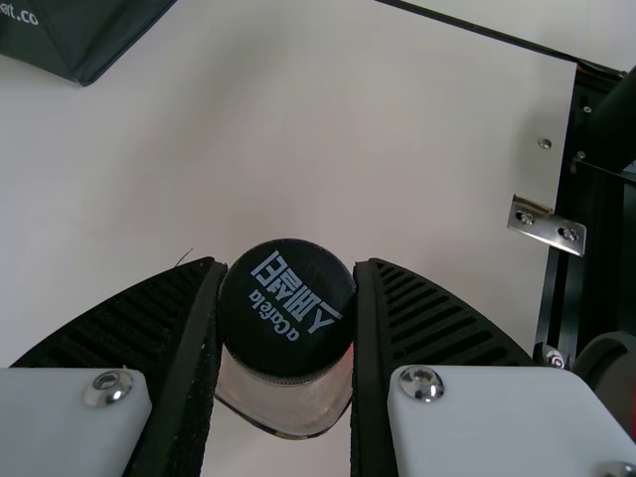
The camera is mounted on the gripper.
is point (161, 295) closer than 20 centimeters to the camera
Yes.
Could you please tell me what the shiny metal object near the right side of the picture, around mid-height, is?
A small metal bracket
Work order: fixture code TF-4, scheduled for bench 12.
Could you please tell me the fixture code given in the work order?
The fixture code given in the work order is TF-4.
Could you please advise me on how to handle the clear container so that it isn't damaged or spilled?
Please keep it upright and grip it gently but firmly around the sides, in case it is fragile or has something in it.
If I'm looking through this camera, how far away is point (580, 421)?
6.1 centimeters.
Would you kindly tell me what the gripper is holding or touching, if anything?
The gripper has a bottle or jar with a black lid between its two black fingers.
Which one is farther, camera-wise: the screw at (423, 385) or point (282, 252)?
Point (282, 252).
